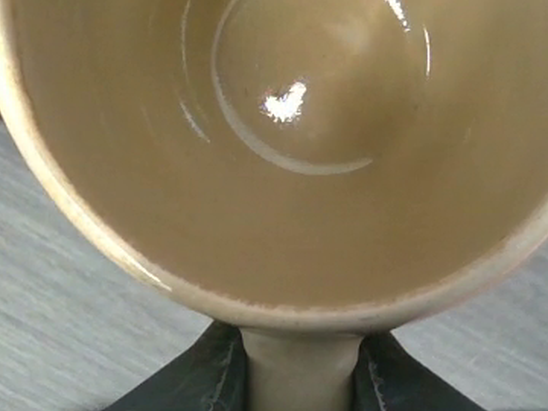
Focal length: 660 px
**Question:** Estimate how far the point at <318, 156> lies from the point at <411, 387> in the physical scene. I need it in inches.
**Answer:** Estimated: 2.7 in.

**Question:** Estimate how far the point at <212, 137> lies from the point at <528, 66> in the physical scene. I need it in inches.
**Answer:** Estimated: 2.5 in.

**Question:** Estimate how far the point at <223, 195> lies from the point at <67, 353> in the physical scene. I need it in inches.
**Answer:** Estimated: 6.7 in.

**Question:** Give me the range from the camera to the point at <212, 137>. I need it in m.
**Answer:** That's 0.141 m.

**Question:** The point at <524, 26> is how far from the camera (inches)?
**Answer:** About 4.5 in from the camera.

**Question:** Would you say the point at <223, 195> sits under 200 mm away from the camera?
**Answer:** Yes

